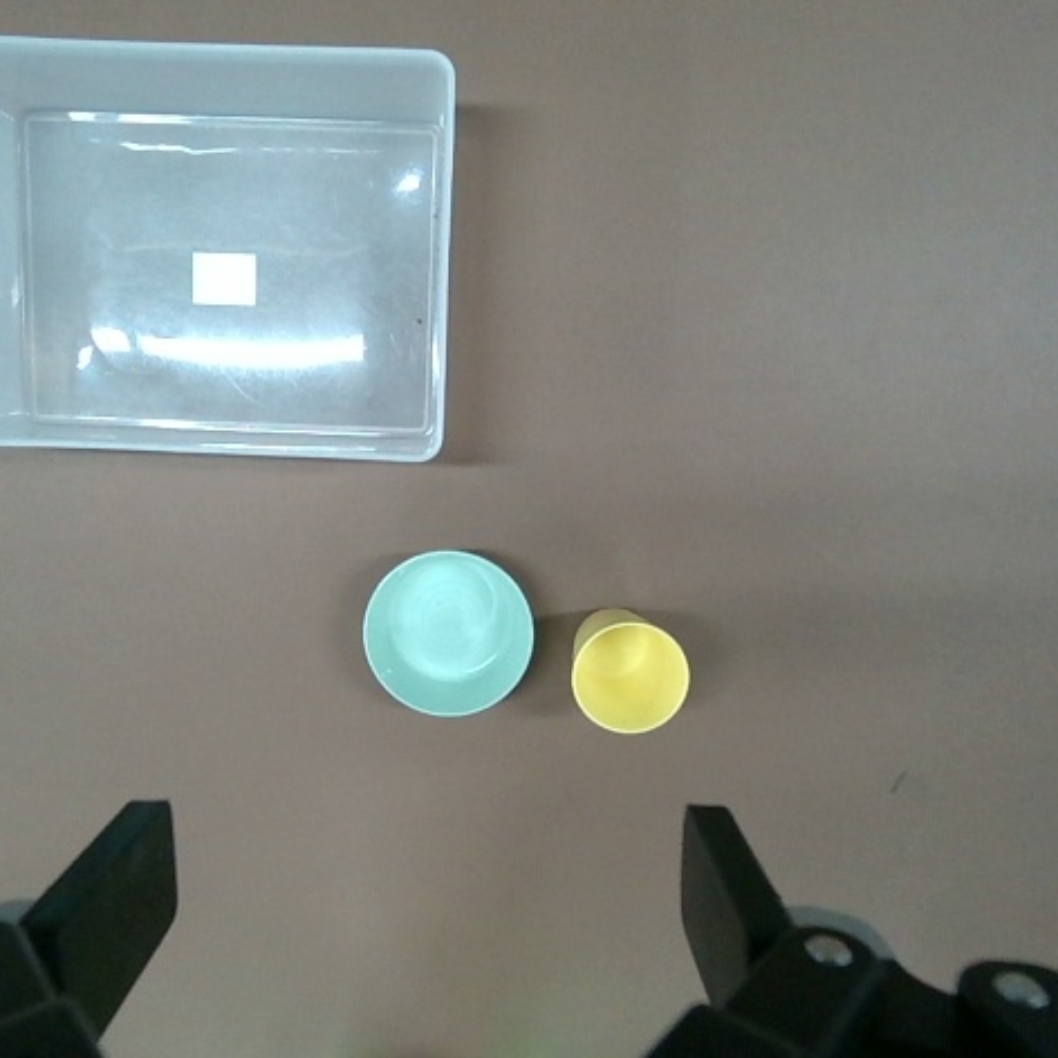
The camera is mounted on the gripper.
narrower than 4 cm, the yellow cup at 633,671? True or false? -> False
